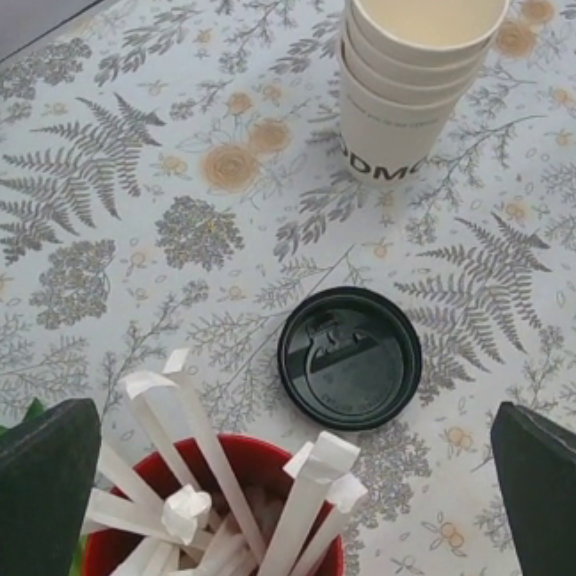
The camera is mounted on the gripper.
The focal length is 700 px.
[request] By how much, and which way, is the black lid at pixel (349, 356) off to the side of the gripper, in centimeters? Roughly is fine. Return JSON. Positive means left.
[reply] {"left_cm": -3}
[request] Compute the distance along the gripper's forward axis from the finger tips to the black lid at pixel (349, 356). Report lengths in centimeters. Roughly is fine. Return JSON.
[reply] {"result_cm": 20}
